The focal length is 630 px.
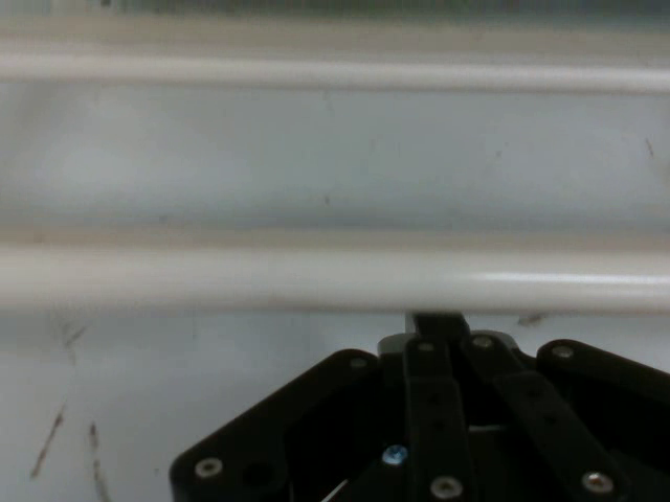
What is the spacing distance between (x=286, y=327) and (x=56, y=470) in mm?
108

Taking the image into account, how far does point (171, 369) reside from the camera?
0.274 m

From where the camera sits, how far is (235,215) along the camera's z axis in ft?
1.093

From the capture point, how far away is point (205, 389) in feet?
0.888

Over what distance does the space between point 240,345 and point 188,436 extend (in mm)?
43

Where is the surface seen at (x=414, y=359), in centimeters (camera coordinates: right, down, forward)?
(1.7, 2.4, 14.1)

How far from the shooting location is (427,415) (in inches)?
4.44

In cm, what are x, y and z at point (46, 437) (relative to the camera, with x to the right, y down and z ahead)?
(-11.8, 7.7, 26.1)

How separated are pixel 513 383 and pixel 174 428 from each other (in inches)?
7.14

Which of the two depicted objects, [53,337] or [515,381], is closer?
[515,381]

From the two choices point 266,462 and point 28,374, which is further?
point 28,374

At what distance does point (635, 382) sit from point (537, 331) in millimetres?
154

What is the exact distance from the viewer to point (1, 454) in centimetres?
25.8

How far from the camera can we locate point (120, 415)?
266 millimetres

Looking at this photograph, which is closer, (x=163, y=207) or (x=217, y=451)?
(x=217, y=451)

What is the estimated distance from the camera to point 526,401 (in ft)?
0.378

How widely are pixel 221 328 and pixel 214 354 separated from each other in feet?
0.039

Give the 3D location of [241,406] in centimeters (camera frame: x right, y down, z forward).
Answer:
(-4.0, 6.6, 26.8)

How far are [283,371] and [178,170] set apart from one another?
0.435ft

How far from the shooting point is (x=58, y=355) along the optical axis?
0.276 m

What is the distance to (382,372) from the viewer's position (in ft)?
0.464
